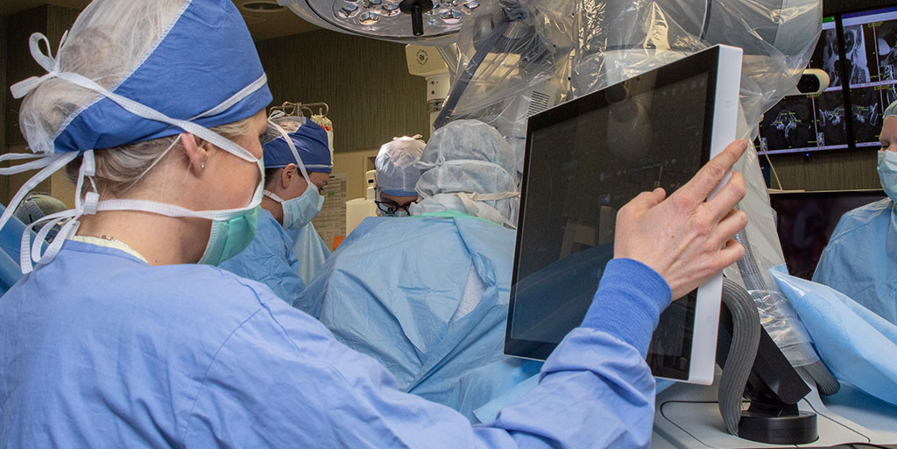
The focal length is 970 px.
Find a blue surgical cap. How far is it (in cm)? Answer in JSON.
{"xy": [305, 148], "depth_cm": 232.9}
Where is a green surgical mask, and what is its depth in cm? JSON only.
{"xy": [234, 228], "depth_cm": 122.5}
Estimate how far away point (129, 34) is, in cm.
113.0
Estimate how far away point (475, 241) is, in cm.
161.6
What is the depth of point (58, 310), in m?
1.077
